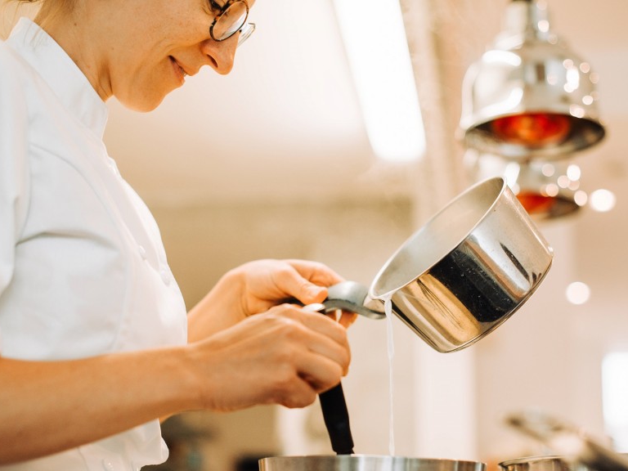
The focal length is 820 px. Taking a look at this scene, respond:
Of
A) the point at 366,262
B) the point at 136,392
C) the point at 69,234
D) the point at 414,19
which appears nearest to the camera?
the point at 136,392

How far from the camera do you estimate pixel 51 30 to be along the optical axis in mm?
979

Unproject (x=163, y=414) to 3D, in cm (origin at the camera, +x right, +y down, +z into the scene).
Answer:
(-13, 16, 72)

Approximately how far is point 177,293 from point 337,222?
443 centimetres

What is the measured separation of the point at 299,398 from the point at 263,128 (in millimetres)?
3747

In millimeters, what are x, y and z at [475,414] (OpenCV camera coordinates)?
(972, 1080, 4920)

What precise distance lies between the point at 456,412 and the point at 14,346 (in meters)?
4.02

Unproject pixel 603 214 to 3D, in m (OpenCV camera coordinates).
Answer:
(2.40, -0.17, 6.74)

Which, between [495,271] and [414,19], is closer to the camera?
[495,271]

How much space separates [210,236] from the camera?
5.57 meters

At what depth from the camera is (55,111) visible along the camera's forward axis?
2.83 feet

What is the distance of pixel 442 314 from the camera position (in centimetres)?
91

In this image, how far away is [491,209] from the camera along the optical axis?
89 centimetres

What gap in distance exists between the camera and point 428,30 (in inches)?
95.6

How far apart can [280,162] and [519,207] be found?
4.05 m

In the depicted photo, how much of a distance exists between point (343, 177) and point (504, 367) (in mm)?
1543

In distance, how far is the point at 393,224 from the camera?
5374 millimetres

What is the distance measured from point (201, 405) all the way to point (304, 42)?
2.80 metres

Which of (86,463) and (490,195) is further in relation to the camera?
(490,195)

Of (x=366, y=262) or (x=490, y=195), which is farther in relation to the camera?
(x=366, y=262)

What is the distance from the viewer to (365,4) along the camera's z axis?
2.32m

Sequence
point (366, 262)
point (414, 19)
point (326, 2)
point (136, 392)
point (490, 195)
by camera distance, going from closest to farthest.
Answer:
point (136, 392)
point (490, 195)
point (414, 19)
point (326, 2)
point (366, 262)

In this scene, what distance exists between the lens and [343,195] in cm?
545
